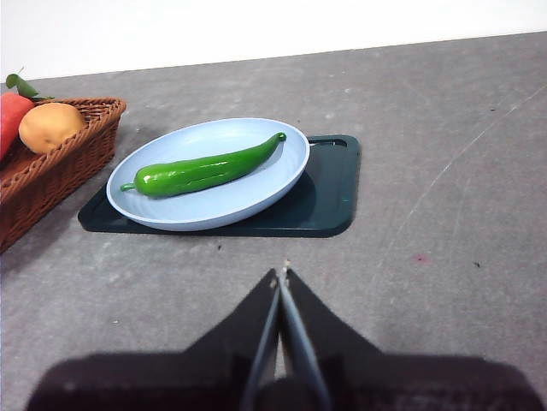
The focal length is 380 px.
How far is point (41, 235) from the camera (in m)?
0.378
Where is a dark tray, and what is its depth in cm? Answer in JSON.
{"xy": [330, 198], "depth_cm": 35.1}
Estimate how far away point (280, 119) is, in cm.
50.9
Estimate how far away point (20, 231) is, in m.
0.375
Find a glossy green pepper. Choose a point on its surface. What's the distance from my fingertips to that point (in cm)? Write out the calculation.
Where the fingertips would meet: pixel (283, 296), depth: about 12.3 cm
Glossy green pepper: pixel (205, 167), depth: about 37.3 cm
Ahead = object depth - fingertip depth = 37.3 - 12.3 = 25.0 cm
Right of the fingertips: about -7.3 cm
Down from the fingertips: about -6.5 cm
Distance = sqrt(ahead^2 + right^2 + down^2) = sqrt(25.0^2 + (-7.3)^2 + (-6.5)^2) = 26.8 cm
